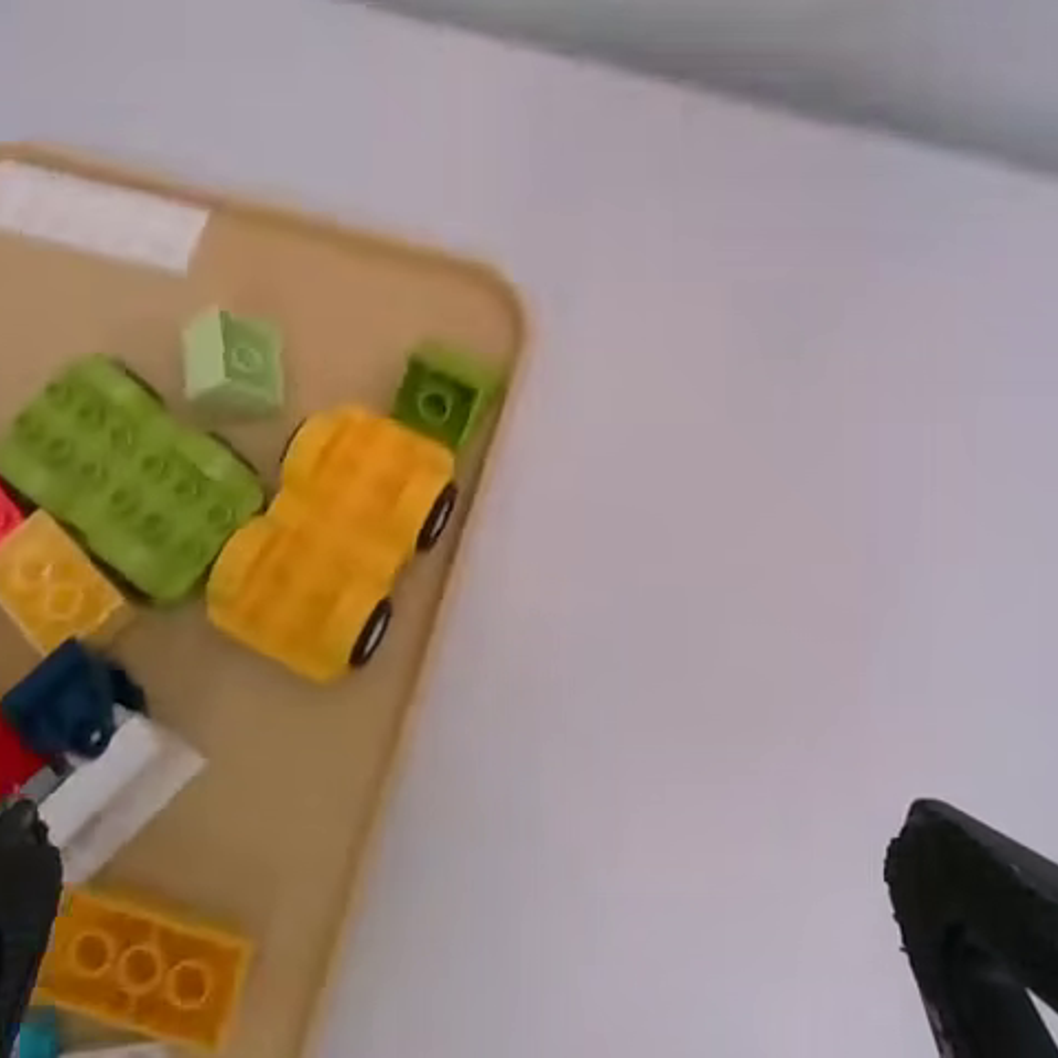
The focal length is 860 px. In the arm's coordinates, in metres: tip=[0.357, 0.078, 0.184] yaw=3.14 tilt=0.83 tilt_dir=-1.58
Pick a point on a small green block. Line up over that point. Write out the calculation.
Small green block: pixel (234, 380)
Where the gripper would land: (464, 868)
Error right in the image ~ -0.084 m
Error up in the image ~ 0.171 m
Image right, in the arm's axes = (cos(yaw), sin(yaw)) = (cos(3.14), sin(3.14)) = (-1.000, 0.002)
Image up, in the arm's axes = (-sin(yaw), cos(yaw)) = (-0.002, -1.000)
Move = error right * image right + error up * image up = -0.084 * (-1.000, 0.002) + 0.171 * (-0.002, -1.000) = (0.084, -0.171) m
Target = tip + move = (0.357, 0.078) + (0.084, -0.171) = (0.441, -0.093) m
Distance to move = sqrt(0.084**2 + (-0.171)**2) = 0.191 m
Lined up before the move (within 0.02 m)? 0.191 >= 0.02, so no
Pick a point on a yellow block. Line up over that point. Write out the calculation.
Yellow block: pixel (42, 583)
Where the gripper would land: (464, 868)
Error right in the image ~ -0.147 m
Error up in the image ~ 0.094 m
Image right, in the arm's axes = (cos(yaw), sin(yaw)) = (cos(3.14), sin(3.14)) = (-1.000, 0.002)
Image up, in the arm's axes = (-sin(yaw), cos(yaw)) = (-0.002, -1.000)
Move = error right * image right + error up * image up = -0.147 * (-1.000, 0.002) + 0.094 * (-0.002, -1.000) = (0.147, -0.094) m
Target = tip + move = (0.357, 0.078) + (0.147, -0.094) = (0.504, -0.016) m
Distance to move = sqrt(0.147**2 + (-0.094)**2) = 0.174 m
Lined up before the move (within 0.02 m)? 0.174 >= 0.02, so no
